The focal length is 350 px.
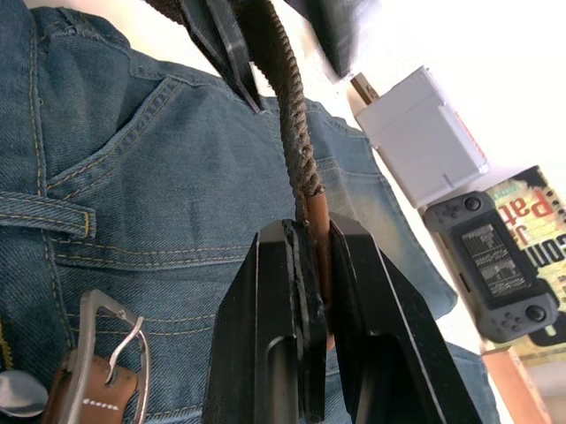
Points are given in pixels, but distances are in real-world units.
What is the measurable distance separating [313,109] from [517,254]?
0.354 m

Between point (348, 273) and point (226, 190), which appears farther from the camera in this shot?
point (226, 190)

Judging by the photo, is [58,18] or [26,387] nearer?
[26,387]

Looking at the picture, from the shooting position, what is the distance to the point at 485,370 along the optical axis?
392 mm

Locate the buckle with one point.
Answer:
(110, 357)

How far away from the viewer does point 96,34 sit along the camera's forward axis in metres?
0.183

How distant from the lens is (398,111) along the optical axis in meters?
0.514

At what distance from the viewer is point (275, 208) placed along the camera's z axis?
10.50 inches

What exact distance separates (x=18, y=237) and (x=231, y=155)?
0.154 m

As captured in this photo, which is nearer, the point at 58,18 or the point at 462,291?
the point at 58,18

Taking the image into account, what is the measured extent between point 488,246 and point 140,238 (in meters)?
0.488

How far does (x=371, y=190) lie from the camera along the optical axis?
0.439 meters

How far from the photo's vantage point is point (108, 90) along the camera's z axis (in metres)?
0.182

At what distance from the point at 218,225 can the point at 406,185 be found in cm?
39.4

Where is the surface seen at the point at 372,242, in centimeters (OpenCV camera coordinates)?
(1.9, 0.8, 7.4)

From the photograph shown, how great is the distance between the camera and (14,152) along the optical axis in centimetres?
13.5

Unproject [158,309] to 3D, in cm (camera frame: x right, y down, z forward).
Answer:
(-5.6, 4.6, 15.6)

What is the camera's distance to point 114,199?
0.533 ft
